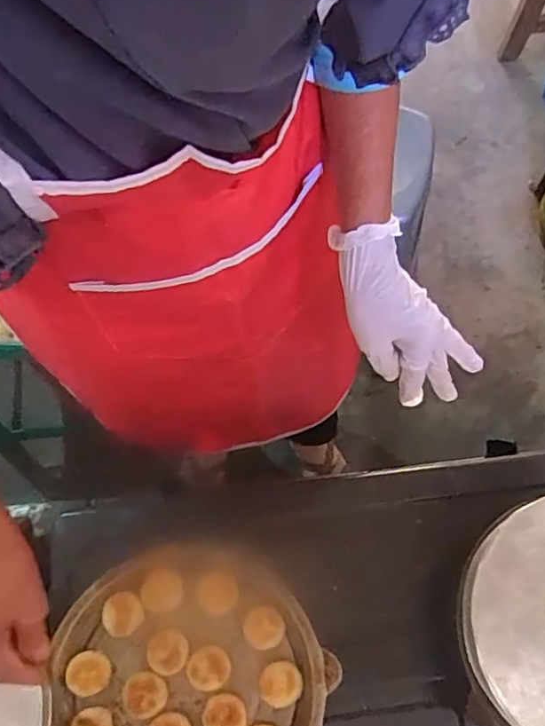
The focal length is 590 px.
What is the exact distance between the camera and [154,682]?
54.8 centimetres

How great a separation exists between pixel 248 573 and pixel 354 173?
1.293ft

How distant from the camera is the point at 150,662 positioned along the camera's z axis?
55.3cm

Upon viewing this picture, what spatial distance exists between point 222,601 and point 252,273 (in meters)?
0.334

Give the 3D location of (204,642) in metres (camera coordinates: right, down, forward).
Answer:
(-0.068, 0.283, 0.572)

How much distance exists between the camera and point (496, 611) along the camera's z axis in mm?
532

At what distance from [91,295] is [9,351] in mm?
889

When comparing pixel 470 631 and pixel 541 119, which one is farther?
pixel 541 119

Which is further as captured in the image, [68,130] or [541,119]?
[541,119]

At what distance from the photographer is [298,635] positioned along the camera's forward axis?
56.1 centimetres

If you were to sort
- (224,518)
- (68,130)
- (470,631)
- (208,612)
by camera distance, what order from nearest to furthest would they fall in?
(68,130)
(470,631)
(208,612)
(224,518)

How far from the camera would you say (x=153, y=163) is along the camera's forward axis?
0.285 m

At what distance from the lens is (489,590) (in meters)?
0.541

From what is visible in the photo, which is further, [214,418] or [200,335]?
[214,418]

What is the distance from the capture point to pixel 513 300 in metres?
1.330

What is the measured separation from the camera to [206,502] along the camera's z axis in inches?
47.95

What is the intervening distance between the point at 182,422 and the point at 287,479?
48.3 cm

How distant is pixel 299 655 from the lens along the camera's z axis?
1.835 ft

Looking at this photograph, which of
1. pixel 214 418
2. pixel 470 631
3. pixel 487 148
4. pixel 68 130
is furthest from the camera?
pixel 487 148

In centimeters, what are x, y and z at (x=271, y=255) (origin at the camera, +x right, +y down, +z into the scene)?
(0.0, -9.1, 52.1)

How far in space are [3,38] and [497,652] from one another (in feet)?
1.855

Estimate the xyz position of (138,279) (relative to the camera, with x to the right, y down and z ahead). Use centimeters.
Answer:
(-10.4, -6.3, 47.5)

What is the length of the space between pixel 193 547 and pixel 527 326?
98.5 centimetres
